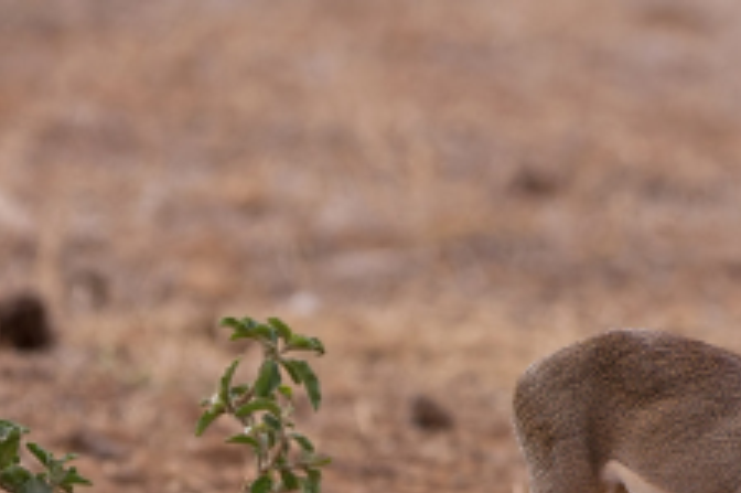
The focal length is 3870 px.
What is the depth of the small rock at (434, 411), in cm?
2082.0
